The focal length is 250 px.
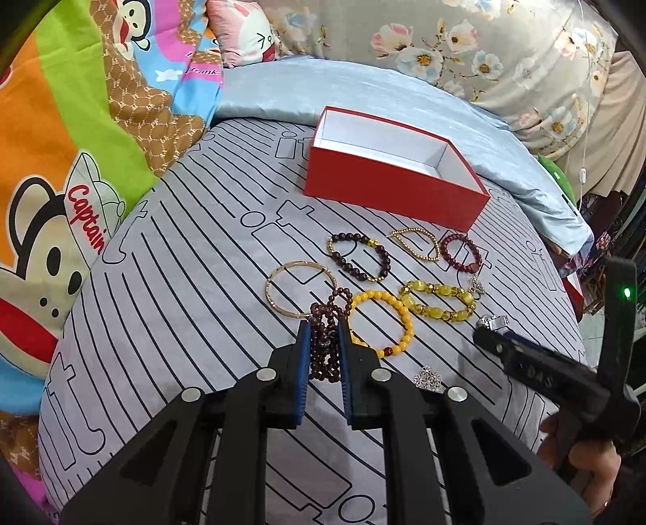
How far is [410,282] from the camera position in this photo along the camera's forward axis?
22.8 centimetres

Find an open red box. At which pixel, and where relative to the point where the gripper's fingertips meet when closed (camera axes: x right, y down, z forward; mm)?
(387,190), offset (74, -116, 139)

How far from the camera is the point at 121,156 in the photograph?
0.707ft

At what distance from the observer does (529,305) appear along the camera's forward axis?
0.240m

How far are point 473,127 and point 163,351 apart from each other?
38.94 inches

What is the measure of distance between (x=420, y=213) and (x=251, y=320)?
23.0 centimetres

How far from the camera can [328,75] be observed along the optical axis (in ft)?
2.212

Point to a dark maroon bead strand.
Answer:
[324,343]

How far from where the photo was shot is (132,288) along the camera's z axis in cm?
17.6

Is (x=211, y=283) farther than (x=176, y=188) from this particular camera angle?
No

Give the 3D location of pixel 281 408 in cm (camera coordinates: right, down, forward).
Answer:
(-1.2, 4.2, 6.2)

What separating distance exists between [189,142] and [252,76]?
380 mm

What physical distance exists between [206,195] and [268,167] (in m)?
0.097

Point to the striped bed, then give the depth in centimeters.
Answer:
[181, 282], 19.1 centimeters

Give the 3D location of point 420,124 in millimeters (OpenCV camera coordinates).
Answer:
(228, -322, 483)

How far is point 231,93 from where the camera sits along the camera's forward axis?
42.5cm

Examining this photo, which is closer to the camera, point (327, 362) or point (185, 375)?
point (327, 362)

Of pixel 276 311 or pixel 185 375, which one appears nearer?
pixel 185 375

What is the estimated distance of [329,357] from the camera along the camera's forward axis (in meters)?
0.115

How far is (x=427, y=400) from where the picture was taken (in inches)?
2.49
